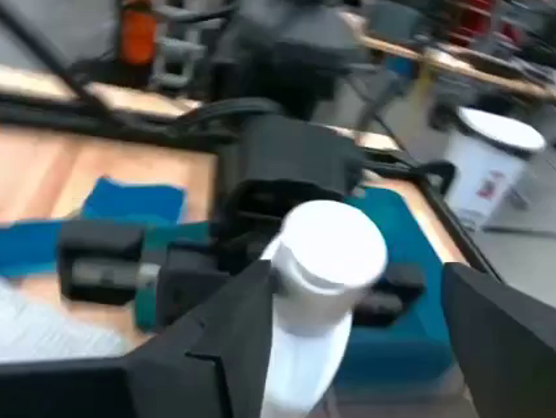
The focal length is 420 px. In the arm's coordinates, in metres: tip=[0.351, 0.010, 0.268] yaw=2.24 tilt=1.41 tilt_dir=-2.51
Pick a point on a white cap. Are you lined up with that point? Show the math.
White cap: pixel (326, 247)
Where the gripper would land if lowered vertically: (366, 278)
Offset right in the picture ≈ -0.012 m
Offset up in the picture ≈ 0.001 m
Picture right, in the arm's axes = (cos(yaw), sin(yaw)) = (cos(2.24), sin(2.24)) = (-0.620, 0.784)
Picture up, in the arm's axes = (-sin(yaw), cos(yaw)) = (-0.784, -0.620)
Move = offset right · picture right + offset up · picture up = -0.012 · (-0.620, 0.784) + 0.001 · (-0.784, -0.620) = (0.007, -0.010) m
Target = tip + move = (0.351, 0.010) + (0.007, -0.010) = (0.358, 0.000) m
Distance to move = √(0.007² + (-0.010)²) = 0.012 m
Lined up (within 0.02 m)? 0.012 < 0.02, so yes
